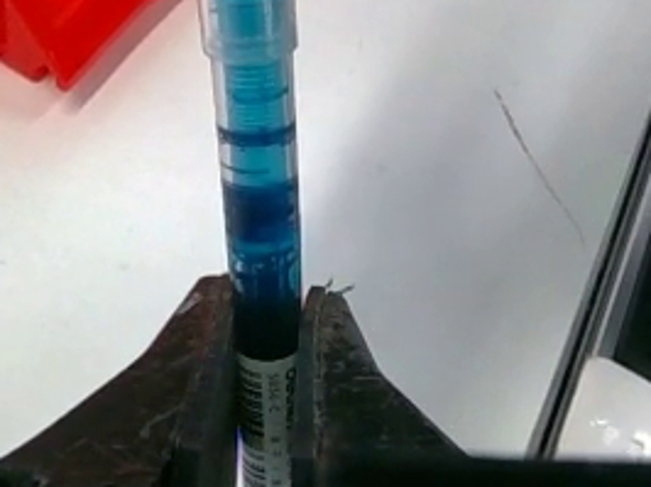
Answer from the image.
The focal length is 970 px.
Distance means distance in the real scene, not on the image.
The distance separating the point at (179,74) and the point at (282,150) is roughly 384 mm.
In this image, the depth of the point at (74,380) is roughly 396 mm.
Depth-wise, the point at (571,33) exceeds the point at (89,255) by 149 mm.
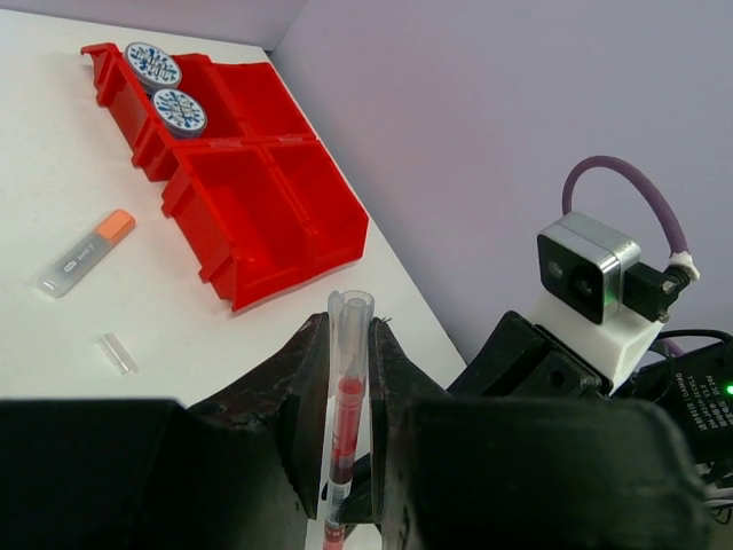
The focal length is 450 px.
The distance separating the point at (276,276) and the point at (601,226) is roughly 385 mm.
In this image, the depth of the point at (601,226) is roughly 209 mm.
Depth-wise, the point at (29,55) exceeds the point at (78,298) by 85 mm.
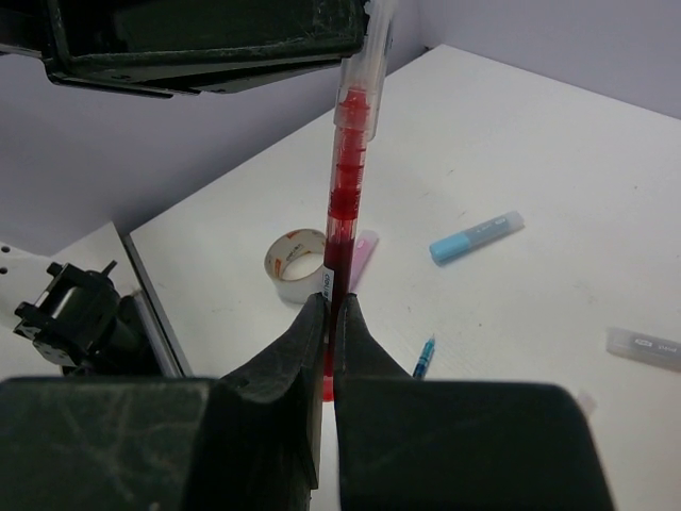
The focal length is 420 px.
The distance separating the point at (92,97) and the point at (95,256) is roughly 239 mm.
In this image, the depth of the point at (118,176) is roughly 677 mm.
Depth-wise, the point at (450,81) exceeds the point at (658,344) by 375 mm.
